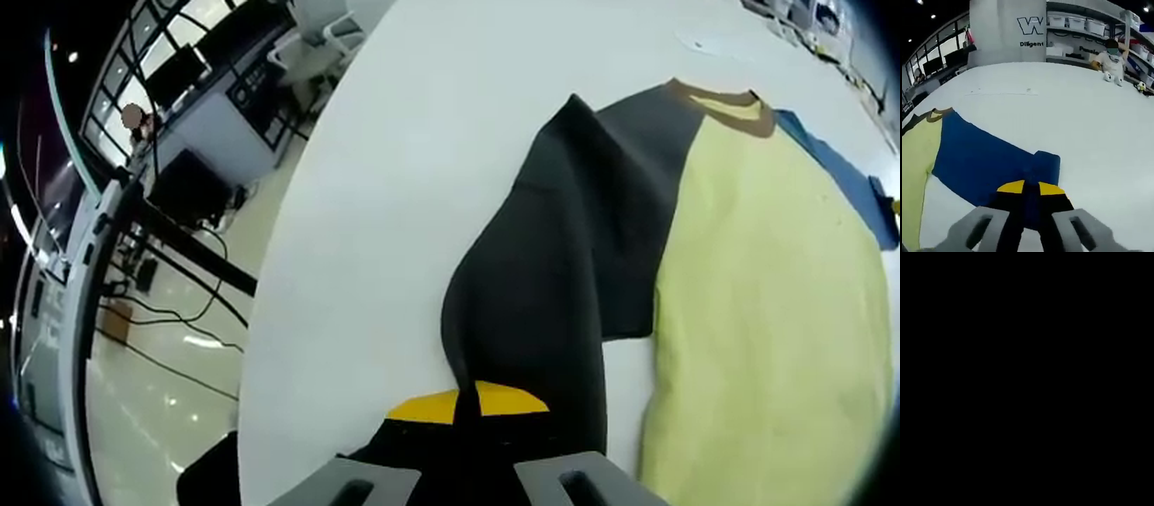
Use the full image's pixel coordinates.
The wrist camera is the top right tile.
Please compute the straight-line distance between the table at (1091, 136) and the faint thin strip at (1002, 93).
29.5 centimetres
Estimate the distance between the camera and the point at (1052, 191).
8.3 centimetres
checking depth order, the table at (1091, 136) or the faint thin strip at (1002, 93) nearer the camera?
The table
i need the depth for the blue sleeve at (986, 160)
16.5 centimetres
